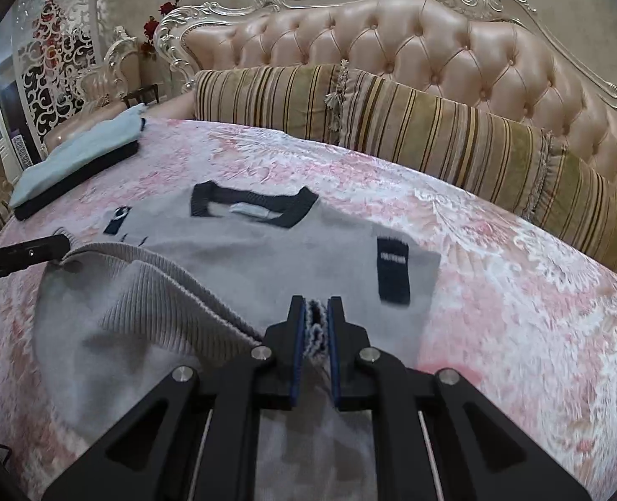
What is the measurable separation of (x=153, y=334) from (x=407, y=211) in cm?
26.9

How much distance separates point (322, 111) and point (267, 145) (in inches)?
11.42

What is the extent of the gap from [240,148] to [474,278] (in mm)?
361

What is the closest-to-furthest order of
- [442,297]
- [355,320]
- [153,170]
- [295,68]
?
[355,320]
[442,297]
[153,170]
[295,68]

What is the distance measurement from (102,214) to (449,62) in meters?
0.804

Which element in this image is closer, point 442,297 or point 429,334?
point 429,334

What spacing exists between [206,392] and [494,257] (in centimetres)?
29.0

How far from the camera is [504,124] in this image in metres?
0.401

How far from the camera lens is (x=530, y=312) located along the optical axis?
184mm

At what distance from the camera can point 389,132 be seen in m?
0.496

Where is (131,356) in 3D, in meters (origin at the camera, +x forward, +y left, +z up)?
(0.123, 0.111, -0.068)

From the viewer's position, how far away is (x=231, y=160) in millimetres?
348

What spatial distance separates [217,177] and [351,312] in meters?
0.253

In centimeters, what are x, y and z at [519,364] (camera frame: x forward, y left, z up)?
(15.4, -18.5, -10.5)

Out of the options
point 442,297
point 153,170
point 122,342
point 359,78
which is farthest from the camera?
point 359,78

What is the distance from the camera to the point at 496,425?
4.2 centimetres

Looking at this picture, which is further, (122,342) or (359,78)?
(359,78)

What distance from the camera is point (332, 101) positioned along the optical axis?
1.814 feet

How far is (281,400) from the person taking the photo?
0.212ft

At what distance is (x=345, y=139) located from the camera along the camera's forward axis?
570mm

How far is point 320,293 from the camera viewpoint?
0.623 ft

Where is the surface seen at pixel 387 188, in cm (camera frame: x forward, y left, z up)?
(30.3, -9.8, 7.7)

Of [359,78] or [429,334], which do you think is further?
[359,78]
